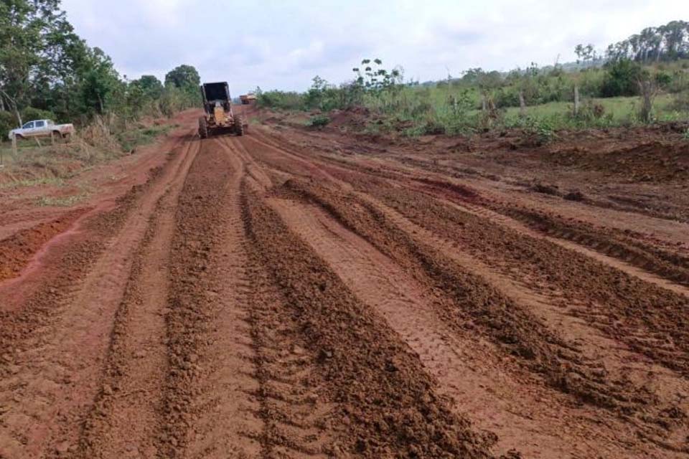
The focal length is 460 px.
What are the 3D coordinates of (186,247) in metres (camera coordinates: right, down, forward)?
(-2.32, 0.26, 6.75)

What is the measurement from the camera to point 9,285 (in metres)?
5.73

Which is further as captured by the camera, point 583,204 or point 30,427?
point 583,204

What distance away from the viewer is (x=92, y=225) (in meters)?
8.40

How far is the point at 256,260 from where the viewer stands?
20.0 feet

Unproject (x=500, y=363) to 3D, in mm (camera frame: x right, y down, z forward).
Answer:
(1232, 1062, 3613)

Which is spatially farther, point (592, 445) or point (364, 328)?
point (364, 328)

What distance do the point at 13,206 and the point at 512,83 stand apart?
87.5ft

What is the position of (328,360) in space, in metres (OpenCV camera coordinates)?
(-0.13, 1.06, 3.71)

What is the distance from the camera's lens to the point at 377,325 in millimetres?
4211

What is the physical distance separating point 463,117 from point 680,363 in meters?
17.1

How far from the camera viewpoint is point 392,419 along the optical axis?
9.76ft

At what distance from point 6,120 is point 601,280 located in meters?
34.6

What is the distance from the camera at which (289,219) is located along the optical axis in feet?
26.0

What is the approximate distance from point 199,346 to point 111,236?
176 inches

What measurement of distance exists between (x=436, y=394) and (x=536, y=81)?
28.0 m

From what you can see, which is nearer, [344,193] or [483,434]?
[483,434]

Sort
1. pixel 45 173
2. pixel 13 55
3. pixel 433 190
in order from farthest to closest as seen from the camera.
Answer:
pixel 13 55
pixel 45 173
pixel 433 190

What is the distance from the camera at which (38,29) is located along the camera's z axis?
32.0 meters

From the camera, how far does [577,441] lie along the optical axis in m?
2.79

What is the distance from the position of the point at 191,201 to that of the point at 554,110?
17.0 meters

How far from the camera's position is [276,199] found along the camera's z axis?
31.3ft

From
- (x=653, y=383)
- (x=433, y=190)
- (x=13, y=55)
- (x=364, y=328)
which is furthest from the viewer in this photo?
(x=13, y=55)
